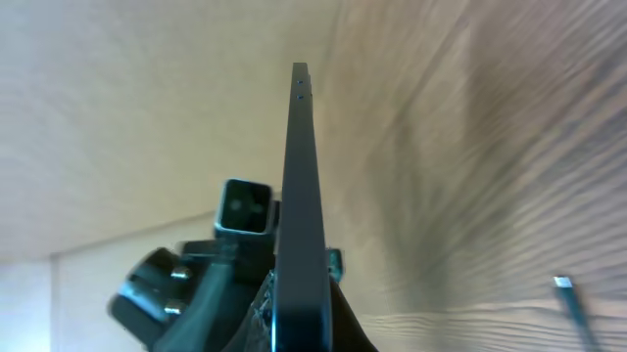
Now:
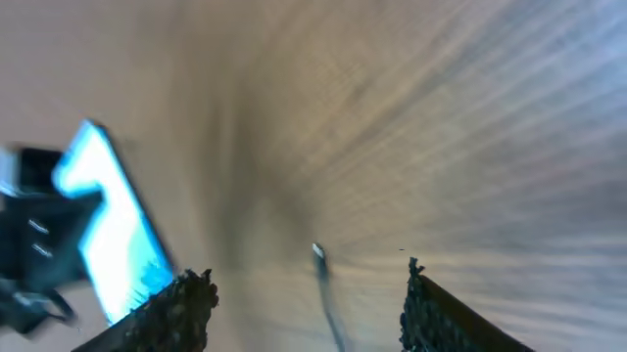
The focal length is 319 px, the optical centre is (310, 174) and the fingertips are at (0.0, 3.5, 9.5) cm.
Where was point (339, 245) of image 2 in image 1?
[598, 272]
